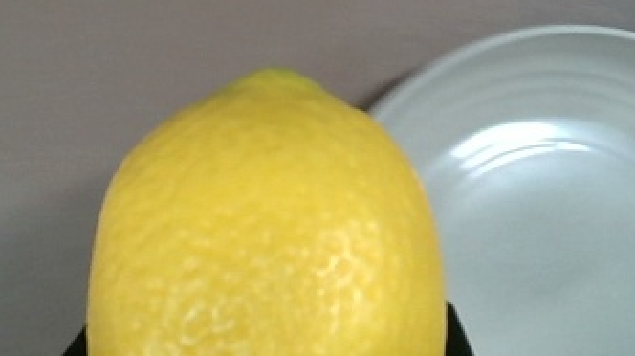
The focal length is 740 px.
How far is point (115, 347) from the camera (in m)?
0.11
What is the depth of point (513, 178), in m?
0.25
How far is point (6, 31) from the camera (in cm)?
25.1
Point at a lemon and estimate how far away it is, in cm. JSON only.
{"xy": [266, 316], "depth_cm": 10.3}
